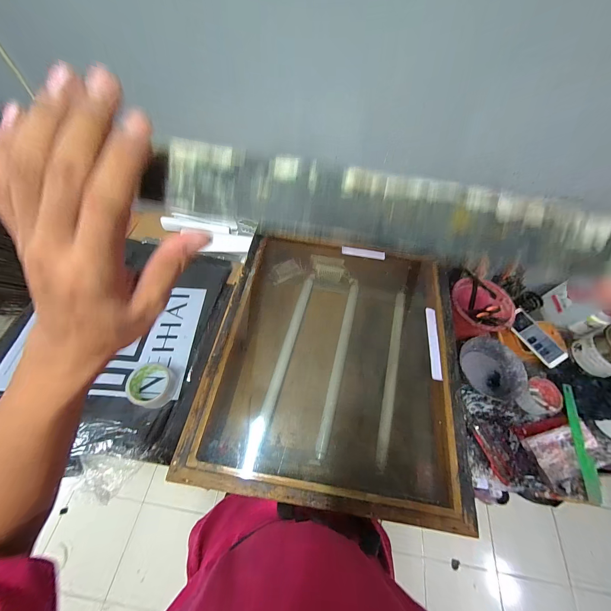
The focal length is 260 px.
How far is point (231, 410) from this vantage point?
1.978ft

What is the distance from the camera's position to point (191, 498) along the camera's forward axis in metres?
1.178

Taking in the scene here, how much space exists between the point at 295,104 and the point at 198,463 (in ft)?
2.487

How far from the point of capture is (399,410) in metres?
0.646

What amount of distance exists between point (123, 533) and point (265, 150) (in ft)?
5.131

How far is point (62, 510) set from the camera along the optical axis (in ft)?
3.696

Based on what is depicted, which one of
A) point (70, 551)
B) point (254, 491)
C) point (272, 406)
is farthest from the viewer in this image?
point (70, 551)

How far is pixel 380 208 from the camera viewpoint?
0.499 feet

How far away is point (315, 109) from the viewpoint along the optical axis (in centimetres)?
61.1

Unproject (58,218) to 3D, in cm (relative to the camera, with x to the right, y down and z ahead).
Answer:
(-12.5, -4.4, 13.4)

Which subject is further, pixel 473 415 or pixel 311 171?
pixel 473 415

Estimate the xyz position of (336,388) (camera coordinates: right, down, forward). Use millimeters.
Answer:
(70, 188, 601)

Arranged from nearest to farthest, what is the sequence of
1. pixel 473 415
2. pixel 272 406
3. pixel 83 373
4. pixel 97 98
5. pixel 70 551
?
pixel 97 98 < pixel 83 373 < pixel 272 406 < pixel 473 415 < pixel 70 551

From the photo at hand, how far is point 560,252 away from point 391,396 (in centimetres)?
50.0

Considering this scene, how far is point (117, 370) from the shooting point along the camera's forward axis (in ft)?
2.042

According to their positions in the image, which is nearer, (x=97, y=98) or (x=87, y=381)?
(x=97, y=98)

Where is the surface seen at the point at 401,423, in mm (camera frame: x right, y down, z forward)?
(228, 280, 626)

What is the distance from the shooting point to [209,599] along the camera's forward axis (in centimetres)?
22.1

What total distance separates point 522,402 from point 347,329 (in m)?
0.473

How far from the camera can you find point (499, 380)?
2.250 ft

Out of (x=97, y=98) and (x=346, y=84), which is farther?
(x=346, y=84)

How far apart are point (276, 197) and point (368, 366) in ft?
1.921

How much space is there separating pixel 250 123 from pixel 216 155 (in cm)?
59.7
